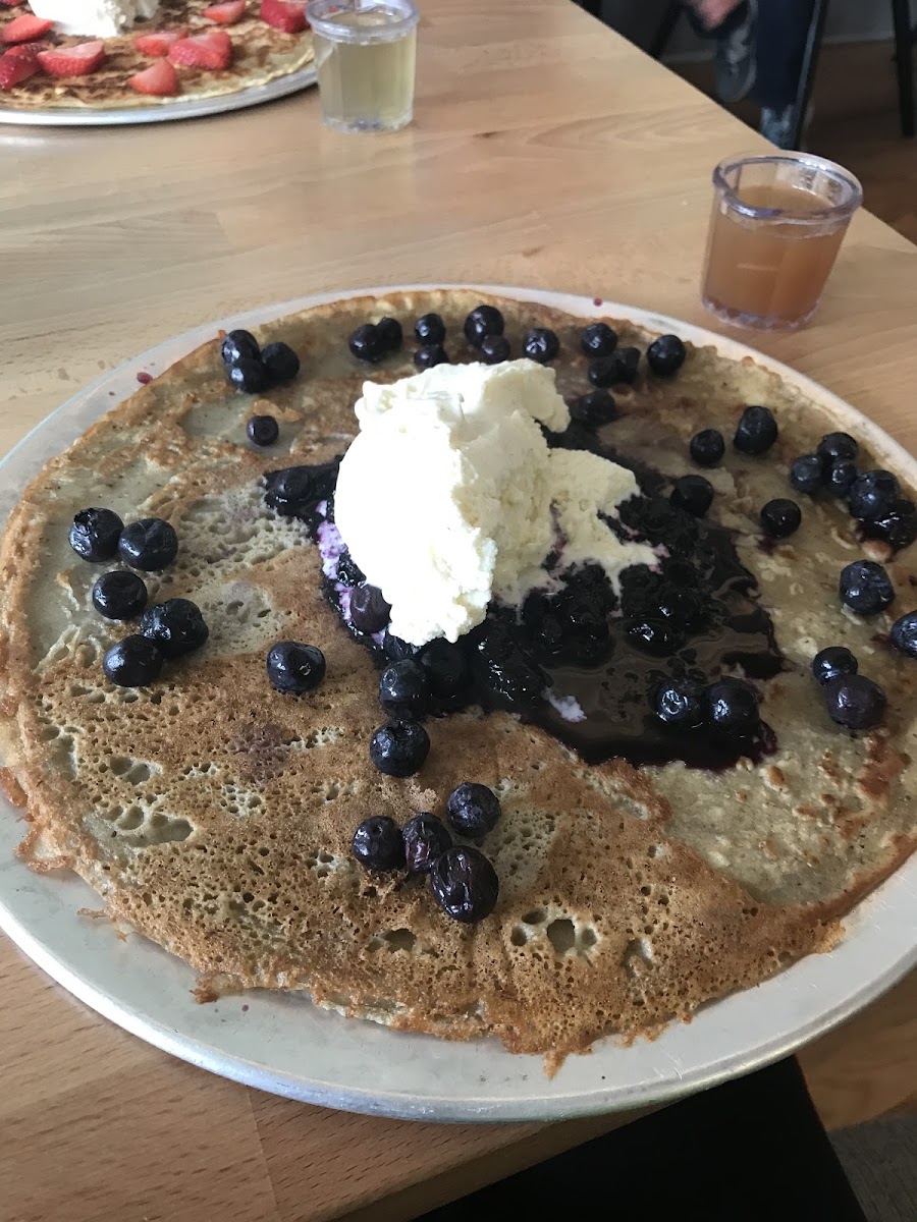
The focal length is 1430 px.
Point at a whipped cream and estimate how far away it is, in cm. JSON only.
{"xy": [472, 495], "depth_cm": 44.0}
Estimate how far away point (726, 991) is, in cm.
38.1
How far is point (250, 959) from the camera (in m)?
0.378
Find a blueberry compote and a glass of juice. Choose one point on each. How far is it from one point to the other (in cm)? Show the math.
Blueberry compote: pixel (588, 630), depth ≈ 45.4 cm
Glass of juice: pixel (774, 236), depth ≈ 57.0 cm
Difference across the image ≈ 17.7 cm
Depth difference = 57.0 − 45.4 = 11.6 cm
Total distance = √(difference across the image² + depth difference²) = √(17.7² + 11.6²) = 21.2 cm
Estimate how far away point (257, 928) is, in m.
0.386
